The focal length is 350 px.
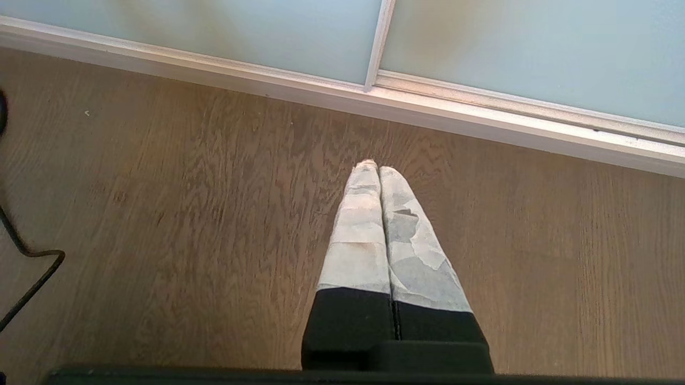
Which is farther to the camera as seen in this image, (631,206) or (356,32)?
(631,206)

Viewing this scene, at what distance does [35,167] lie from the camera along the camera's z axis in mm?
675

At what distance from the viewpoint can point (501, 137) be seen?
74.2 centimetres

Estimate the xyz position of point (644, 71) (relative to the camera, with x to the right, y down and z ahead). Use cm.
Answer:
(44.6, -18.1, 50.7)

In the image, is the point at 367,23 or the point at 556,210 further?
the point at 556,210

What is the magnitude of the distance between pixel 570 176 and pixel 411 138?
1.211 feet

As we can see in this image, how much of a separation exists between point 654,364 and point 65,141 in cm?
126.9

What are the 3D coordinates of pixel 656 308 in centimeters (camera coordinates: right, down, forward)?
(65.6, 24.0, 71.5)

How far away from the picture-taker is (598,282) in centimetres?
71.5

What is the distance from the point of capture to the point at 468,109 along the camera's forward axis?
26.60 inches

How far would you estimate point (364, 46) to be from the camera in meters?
0.555

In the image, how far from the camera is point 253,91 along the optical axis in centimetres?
73.2

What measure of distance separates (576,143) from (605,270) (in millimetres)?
278

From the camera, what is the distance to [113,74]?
73.2cm

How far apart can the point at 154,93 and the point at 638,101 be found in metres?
0.911

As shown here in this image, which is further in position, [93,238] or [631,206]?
[631,206]

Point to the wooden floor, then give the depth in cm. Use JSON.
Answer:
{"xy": [160, 214], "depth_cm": 67.1}

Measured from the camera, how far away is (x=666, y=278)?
0.732 meters
